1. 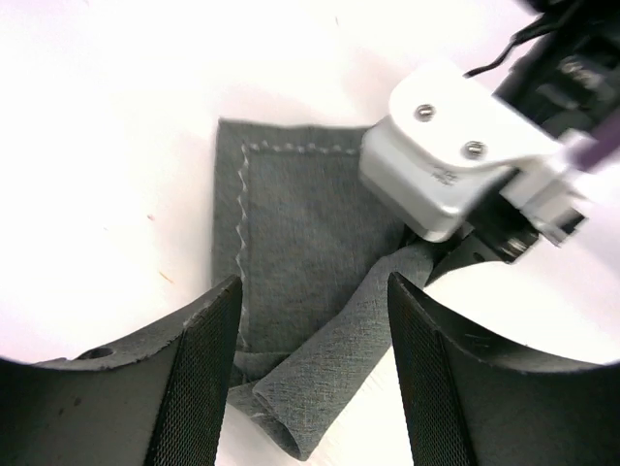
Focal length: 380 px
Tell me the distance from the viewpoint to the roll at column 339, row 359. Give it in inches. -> ~8.4 inches
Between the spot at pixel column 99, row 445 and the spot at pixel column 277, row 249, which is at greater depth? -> the spot at pixel column 277, row 249
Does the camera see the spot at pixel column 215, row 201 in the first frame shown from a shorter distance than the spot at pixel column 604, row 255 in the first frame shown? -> yes
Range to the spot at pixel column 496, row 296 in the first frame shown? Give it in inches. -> ~11.5 inches
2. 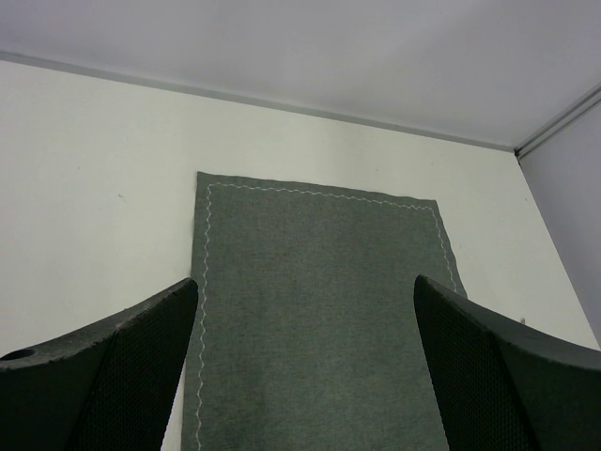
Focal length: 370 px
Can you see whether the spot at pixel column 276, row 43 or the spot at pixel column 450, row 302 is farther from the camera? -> the spot at pixel column 276, row 43
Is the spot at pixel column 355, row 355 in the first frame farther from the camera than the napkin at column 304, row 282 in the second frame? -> no
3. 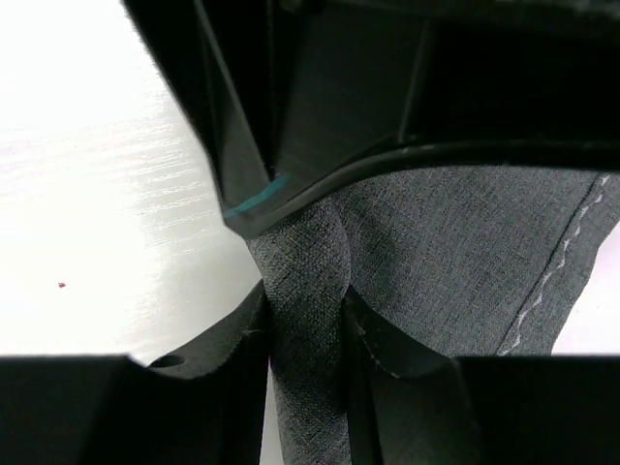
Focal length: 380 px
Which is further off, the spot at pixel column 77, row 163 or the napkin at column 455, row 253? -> the napkin at column 455, row 253
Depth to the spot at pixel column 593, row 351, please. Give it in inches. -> ~8.4 inches
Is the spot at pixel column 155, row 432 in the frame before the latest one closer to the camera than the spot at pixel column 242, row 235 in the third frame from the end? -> yes
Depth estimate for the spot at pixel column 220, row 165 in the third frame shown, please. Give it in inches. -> ~4.1 inches
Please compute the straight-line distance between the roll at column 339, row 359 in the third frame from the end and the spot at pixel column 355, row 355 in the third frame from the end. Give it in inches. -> ~0.4 inches
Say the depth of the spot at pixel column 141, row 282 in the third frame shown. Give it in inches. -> ~5.4 inches
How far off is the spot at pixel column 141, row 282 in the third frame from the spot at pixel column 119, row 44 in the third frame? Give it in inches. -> ~3.2 inches
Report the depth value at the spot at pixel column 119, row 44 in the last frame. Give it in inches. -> ~4.8 inches
